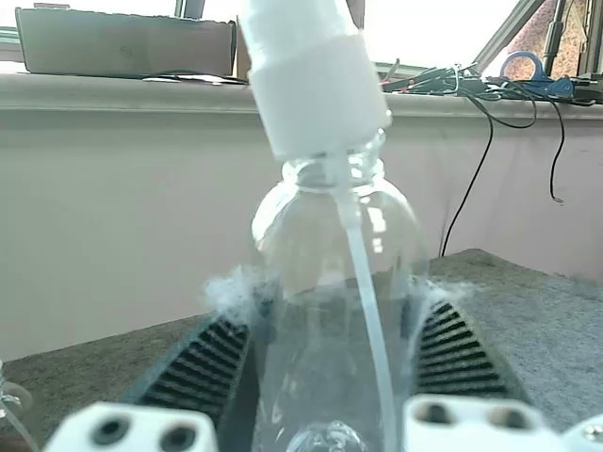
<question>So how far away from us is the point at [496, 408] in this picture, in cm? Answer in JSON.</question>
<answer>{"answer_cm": 7.4}</answer>
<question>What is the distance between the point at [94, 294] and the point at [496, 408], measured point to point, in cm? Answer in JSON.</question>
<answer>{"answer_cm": 43.9}</answer>
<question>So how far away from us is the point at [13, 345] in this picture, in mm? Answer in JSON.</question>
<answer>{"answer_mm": 413}</answer>
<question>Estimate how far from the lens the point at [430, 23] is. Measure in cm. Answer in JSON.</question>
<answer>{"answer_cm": 77.0}</answer>
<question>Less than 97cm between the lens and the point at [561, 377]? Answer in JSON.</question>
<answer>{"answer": true}</answer>
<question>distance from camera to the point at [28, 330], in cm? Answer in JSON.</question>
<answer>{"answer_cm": 41.6}</answer>
